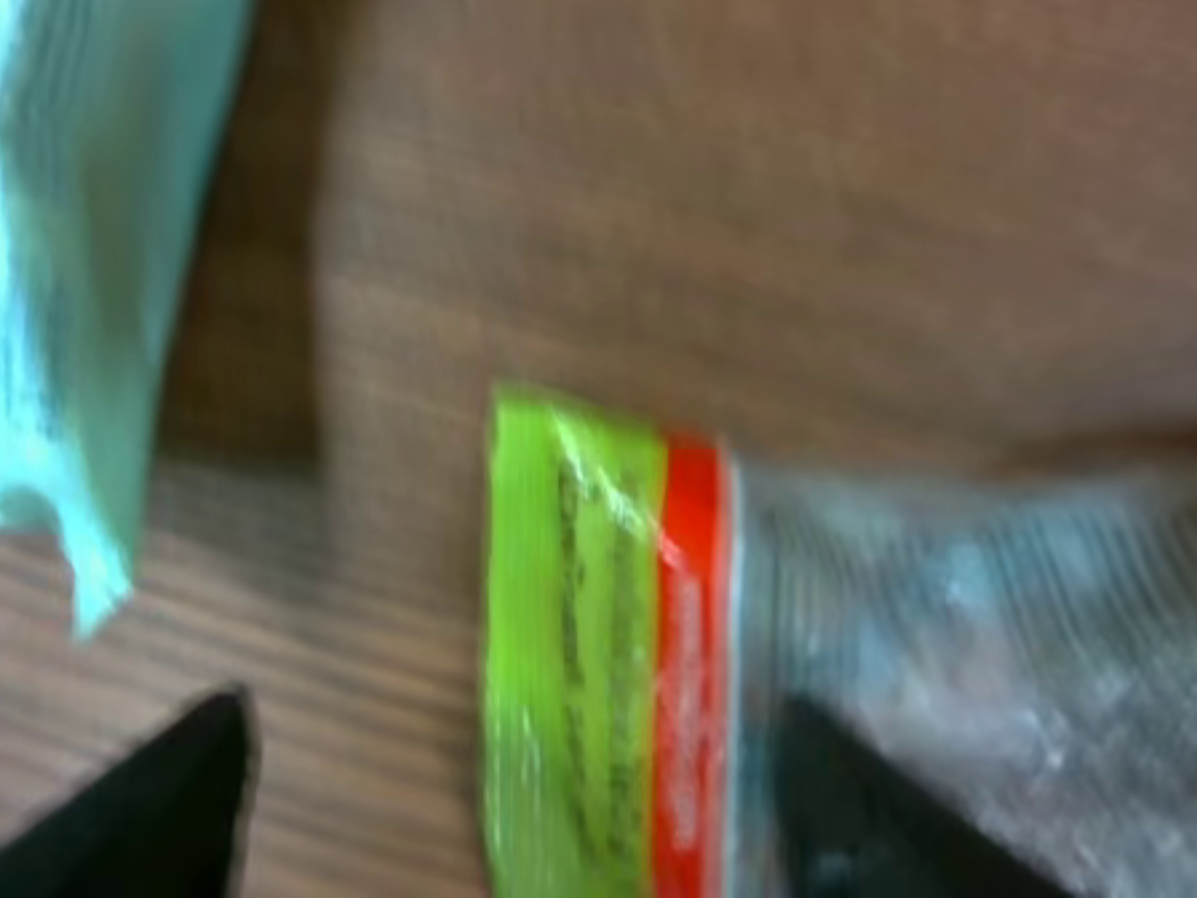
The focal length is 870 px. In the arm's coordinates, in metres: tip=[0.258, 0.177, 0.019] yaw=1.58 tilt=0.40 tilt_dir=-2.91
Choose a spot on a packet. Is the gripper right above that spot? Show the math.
Packet: pixel (1102, 746)
Going straight down, the gripper lands at: (524, 668)
Gap right in the image ≈ 0.075 m
Gap up in the image ≈ -0.008 m
Image right, in the arm's axes = (cos(yaw), sin(yaw)) = (cos(1.58), sin(1.58)) = (-0.009, 1.000)
Image up, in the arm's axes = (-sin(yaw), cos(yaw)) = (-1.000, -0.009)
Move = gap right × image right + gap up × image up = 0.075 × (-0.009, 1.000) + (-0.008) × (-1.000, -0.009) = (0.007, 0.075) m
New position = tip + move = (0.258, 0.177) + (0.007, 0.075) = (0.265, 0.252) m
Length of the move = √(0.007² + 0.075²) = 0.075 m
Lined up (within 0.02 m)? 0.075 ≥ 0.02, so no
